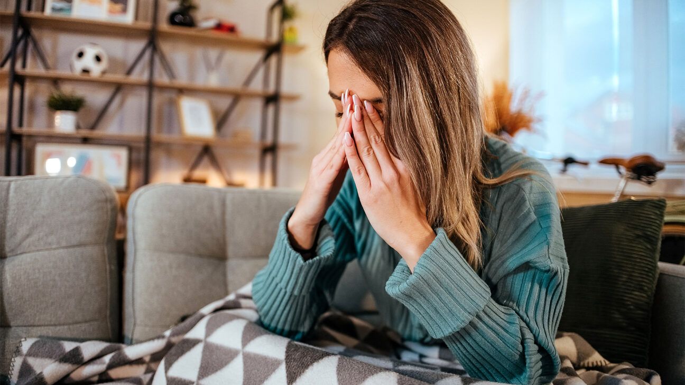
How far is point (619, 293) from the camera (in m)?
0.984
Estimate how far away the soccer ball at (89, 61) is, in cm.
315.4
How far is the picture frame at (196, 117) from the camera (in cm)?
342.8
